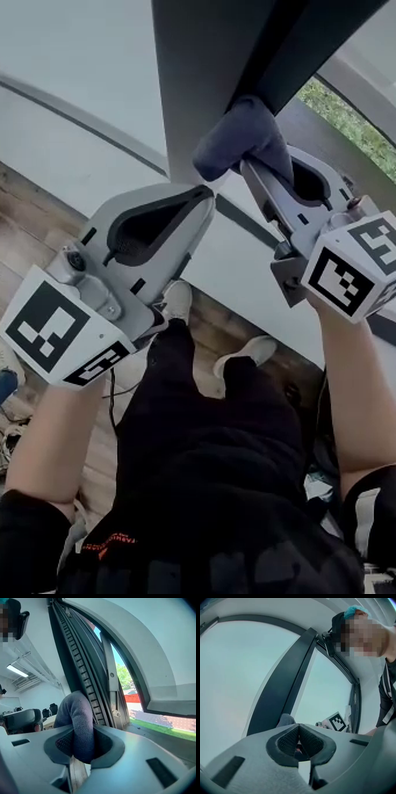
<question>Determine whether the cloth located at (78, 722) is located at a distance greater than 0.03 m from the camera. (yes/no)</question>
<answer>yes</answer>
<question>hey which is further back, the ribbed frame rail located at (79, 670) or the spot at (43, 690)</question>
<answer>the spot at (43, 690)</answer>
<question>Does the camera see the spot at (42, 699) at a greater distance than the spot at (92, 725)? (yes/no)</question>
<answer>yes</answer>
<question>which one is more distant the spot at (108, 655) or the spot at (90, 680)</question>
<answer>the spot at (108, 655)</answer>
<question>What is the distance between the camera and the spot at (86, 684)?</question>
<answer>about 0.116 m</answer>
